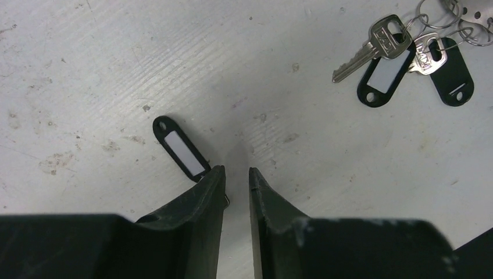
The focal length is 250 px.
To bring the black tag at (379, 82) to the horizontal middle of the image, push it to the left.
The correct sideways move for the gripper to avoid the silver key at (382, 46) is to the left.
